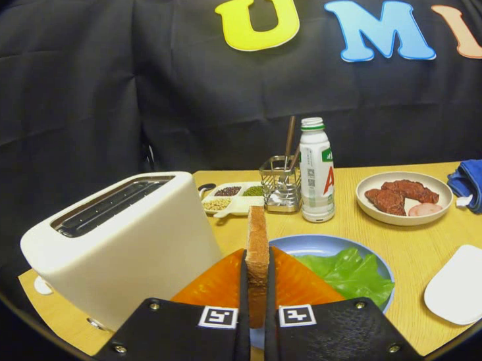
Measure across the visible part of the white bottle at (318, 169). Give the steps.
Physical size ≈ 5.6 cm
Edge pixels: (300, 170), (333, 169)
Apparent size = √((333 − 300)² + (170 − 169)²) = 33 px
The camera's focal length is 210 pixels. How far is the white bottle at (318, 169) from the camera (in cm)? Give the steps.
Distance = focal length × physical size / apparent size = 210 × 5.6 / 33 = 35.6 cm
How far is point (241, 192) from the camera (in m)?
0.518
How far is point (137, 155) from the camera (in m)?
0.849
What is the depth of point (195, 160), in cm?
84.8
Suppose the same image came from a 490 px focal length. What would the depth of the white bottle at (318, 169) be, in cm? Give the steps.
Distance = focal length × physical size / apparent size = 490 × 5.6 / 33 = 83.2 cm
